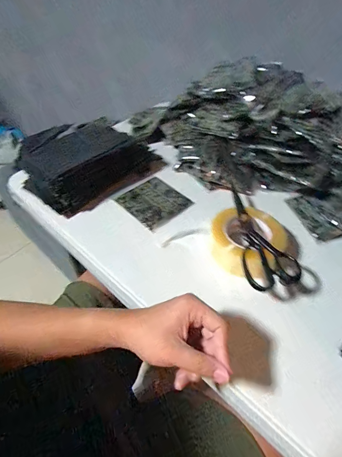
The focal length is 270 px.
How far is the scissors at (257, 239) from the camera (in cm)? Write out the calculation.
Opposite edges: (231, 191), (302, 272)
True size parallel to the image plane ≈ 17.8 cm
Size in pixels = sqrt((302 - 231)^2 + (272 - 191)^2) = 108 px
Depth = focal length * true size / size in pixels = 270 * 17.8 / 108 = 44.5 cm
